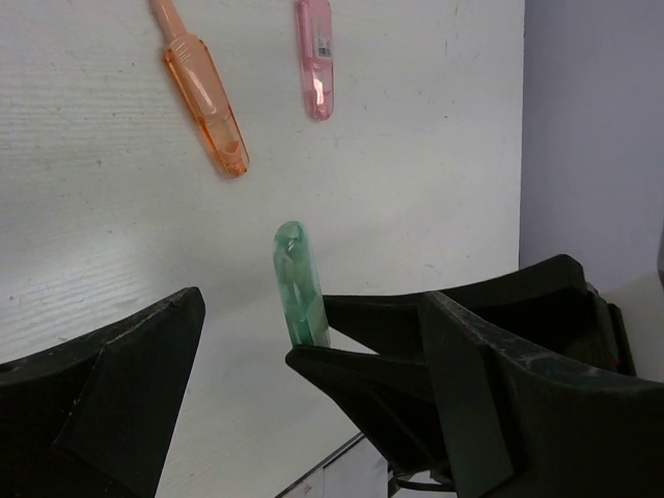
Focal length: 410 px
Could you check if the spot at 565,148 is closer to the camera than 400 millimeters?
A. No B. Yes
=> A. No
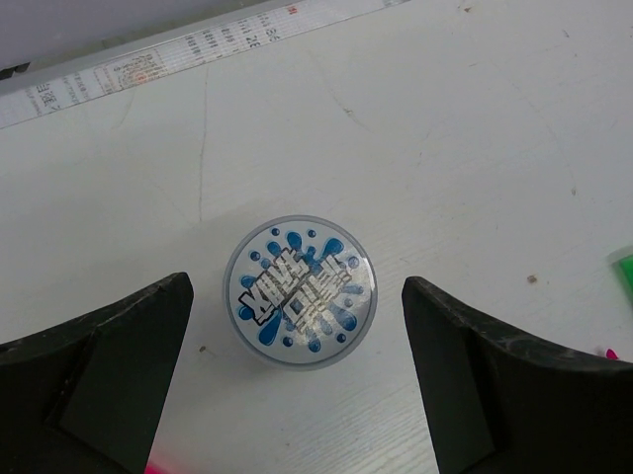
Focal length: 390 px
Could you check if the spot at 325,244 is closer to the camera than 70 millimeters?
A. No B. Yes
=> A. No
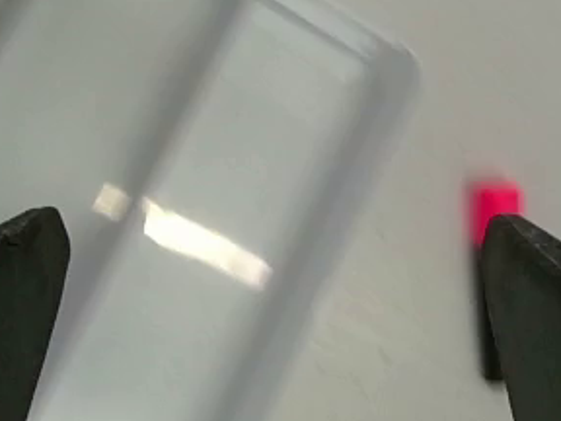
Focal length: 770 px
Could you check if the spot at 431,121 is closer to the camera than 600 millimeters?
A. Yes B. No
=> A. Yes
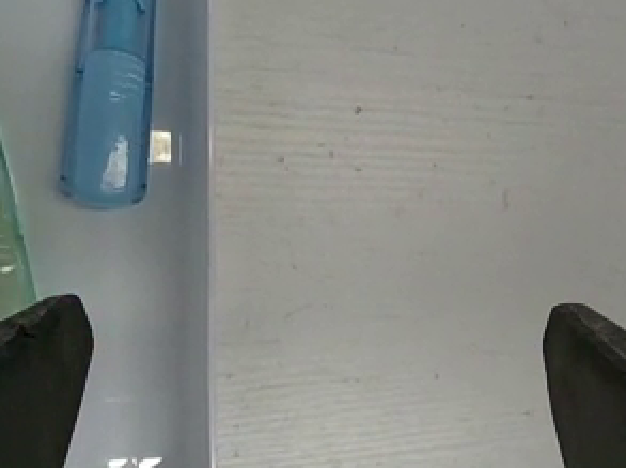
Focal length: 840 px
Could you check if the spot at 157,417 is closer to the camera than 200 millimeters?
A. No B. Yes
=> A. No
